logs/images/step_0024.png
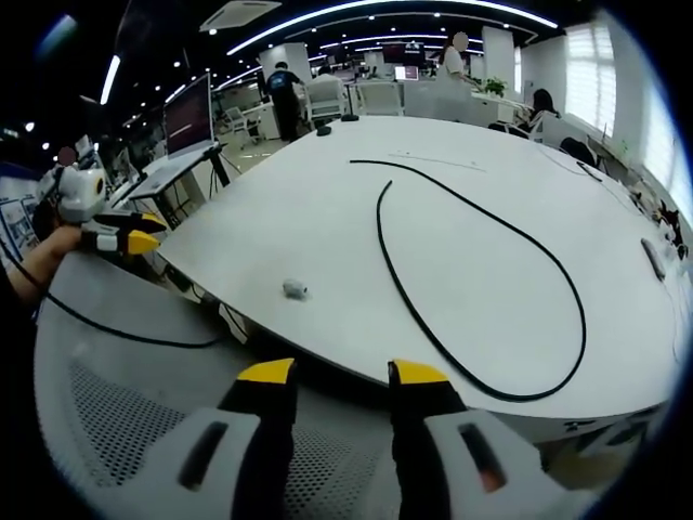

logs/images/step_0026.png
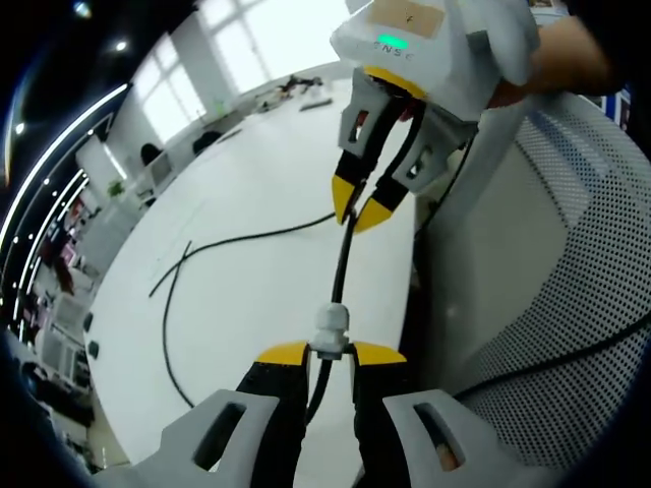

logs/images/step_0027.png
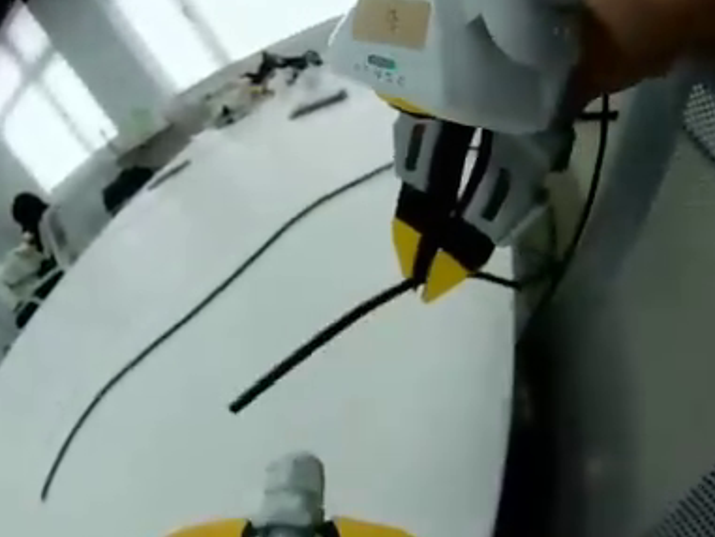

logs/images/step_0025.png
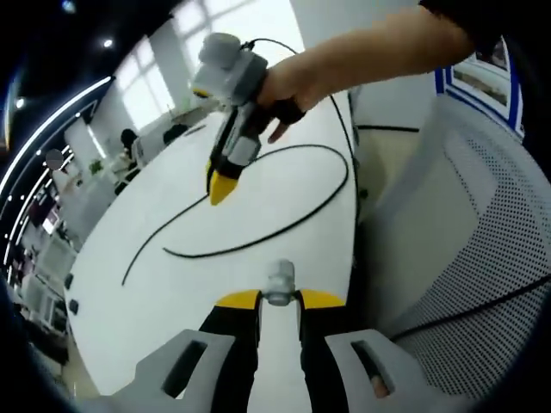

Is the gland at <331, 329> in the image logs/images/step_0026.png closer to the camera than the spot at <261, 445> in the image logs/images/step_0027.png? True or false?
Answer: True
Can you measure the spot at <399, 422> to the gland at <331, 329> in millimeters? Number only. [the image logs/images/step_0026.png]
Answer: 71
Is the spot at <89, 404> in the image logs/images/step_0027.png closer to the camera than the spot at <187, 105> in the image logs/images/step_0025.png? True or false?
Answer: True
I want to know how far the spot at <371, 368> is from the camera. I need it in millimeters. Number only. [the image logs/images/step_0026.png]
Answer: 77
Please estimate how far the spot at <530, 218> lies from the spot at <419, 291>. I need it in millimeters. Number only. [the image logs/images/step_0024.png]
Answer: 317
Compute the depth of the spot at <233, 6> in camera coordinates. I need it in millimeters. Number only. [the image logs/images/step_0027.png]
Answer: 1856
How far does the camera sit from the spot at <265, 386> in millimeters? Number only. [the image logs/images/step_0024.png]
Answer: 79
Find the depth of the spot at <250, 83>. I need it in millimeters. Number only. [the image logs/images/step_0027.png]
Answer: 1442
